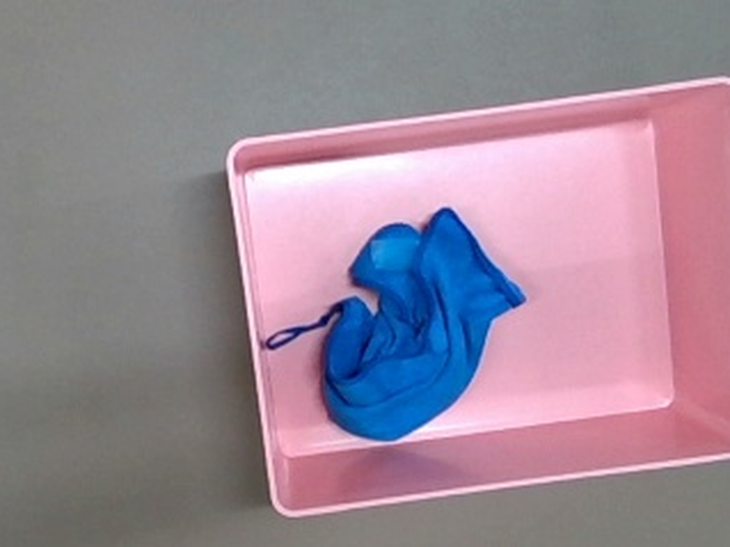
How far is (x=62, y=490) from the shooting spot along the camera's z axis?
634 millimetres

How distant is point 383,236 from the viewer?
64.2cm

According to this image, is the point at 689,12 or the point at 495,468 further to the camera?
the point at 689,12

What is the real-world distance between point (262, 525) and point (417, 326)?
0.192 m

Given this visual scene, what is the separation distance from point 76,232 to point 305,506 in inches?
10.02

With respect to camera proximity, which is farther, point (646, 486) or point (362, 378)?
point (646, 486)

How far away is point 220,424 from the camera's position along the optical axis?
2.129ft

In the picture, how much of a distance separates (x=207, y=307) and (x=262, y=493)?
146mm

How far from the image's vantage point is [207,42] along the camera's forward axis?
0.628 meters

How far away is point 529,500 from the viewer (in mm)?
688

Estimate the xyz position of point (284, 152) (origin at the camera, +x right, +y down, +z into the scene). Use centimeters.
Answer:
(-5.5, -8.1, 59.5)

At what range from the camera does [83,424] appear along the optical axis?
63.3 cm

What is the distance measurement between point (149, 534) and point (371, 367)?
0.694 feet

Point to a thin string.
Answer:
(294, 333)

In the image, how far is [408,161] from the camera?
0.654m

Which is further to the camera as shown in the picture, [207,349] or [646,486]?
[646,486]

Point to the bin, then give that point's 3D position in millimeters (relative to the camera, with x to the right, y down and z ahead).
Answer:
(710,289), at (229, 12, 634)

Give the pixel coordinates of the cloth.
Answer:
(413, 335)

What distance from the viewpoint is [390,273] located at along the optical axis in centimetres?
63.9

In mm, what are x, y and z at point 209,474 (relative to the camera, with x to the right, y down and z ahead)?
(-117, 151, 650)
